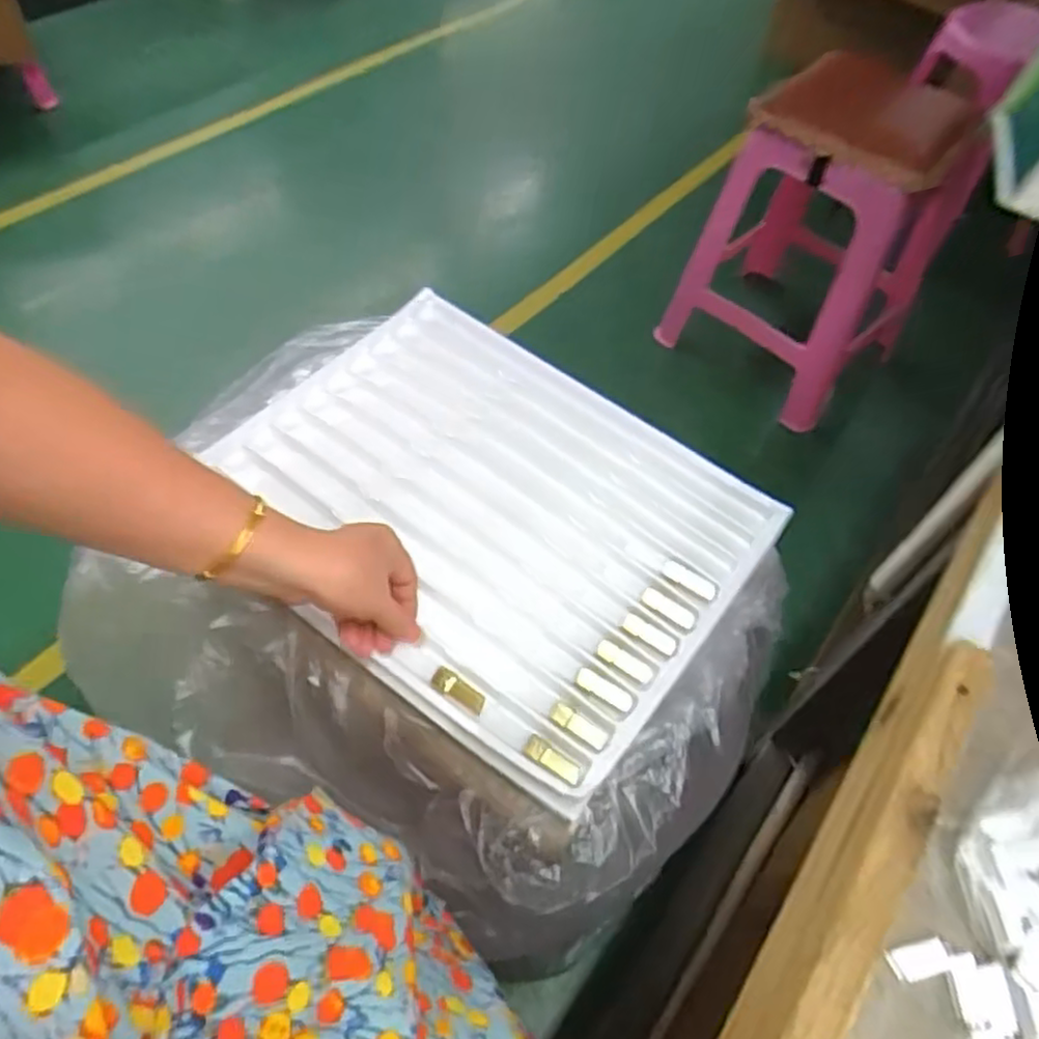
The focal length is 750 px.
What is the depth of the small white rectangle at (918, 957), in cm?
29.4
